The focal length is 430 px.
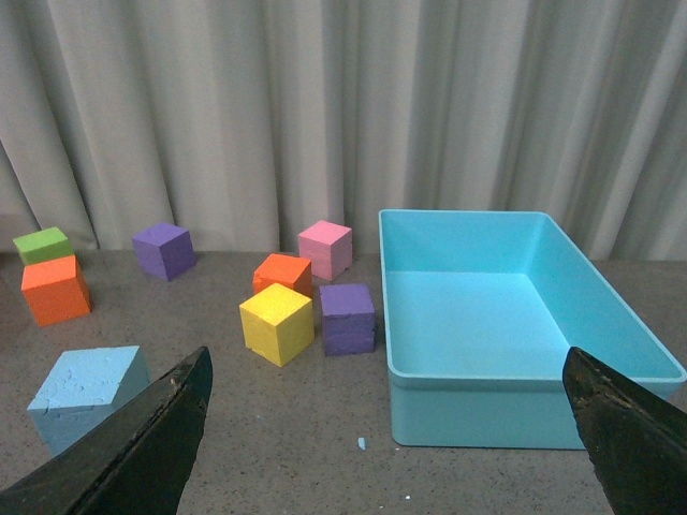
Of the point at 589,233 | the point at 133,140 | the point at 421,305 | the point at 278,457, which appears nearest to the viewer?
the point at 278,457

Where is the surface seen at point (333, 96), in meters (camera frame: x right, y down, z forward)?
(-0.016, -0.236, 0.603)

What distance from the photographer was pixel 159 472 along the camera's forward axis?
77 millimetres

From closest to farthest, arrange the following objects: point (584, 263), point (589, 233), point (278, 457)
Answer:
point (278, 457), point (584, 263), point (589, 233)

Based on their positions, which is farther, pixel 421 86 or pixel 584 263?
pixel 421 86

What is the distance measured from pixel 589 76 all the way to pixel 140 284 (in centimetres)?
71.1

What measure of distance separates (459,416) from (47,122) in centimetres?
68.5

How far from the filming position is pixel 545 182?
0.690 meters

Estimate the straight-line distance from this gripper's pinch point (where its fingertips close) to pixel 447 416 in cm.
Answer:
29.7

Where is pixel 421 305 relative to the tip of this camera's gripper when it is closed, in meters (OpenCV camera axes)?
(0.097, 0.036, 0.484)

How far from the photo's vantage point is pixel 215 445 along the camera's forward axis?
1.310 ft

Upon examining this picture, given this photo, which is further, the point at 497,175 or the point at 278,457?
the point at 497,175

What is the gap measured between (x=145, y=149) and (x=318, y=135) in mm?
261

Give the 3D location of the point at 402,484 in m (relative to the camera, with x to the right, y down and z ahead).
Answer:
(0.049, 0.190, 0.365)

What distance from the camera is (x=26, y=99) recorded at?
59.4 centimetres

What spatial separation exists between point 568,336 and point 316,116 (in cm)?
44.5

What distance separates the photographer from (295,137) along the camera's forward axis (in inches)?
25.68

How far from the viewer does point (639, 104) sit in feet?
2.022

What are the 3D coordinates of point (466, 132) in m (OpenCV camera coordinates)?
(0.190, -0.203, 0.665)

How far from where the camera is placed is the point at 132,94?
0.596 m

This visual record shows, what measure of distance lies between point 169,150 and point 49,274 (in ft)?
0.812

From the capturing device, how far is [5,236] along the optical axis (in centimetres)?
71.5

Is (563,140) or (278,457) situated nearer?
(278,457)

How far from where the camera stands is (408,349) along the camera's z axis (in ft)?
1.673

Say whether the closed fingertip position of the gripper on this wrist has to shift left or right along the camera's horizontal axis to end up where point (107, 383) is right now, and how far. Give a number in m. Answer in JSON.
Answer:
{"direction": "left", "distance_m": 0.189}

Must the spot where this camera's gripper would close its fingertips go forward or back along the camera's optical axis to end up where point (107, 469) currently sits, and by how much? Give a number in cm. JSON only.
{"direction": "back", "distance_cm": 3.7}

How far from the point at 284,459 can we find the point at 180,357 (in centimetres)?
19.2
